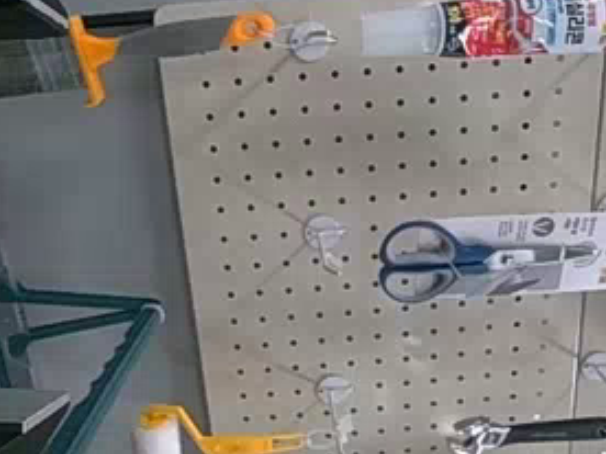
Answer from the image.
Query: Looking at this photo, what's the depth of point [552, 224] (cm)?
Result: 36.9
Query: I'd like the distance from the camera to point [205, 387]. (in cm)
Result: 50.6
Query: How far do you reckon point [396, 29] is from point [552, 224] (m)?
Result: 0.192
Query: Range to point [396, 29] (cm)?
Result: 32.0
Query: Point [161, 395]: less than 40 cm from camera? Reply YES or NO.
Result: NO.
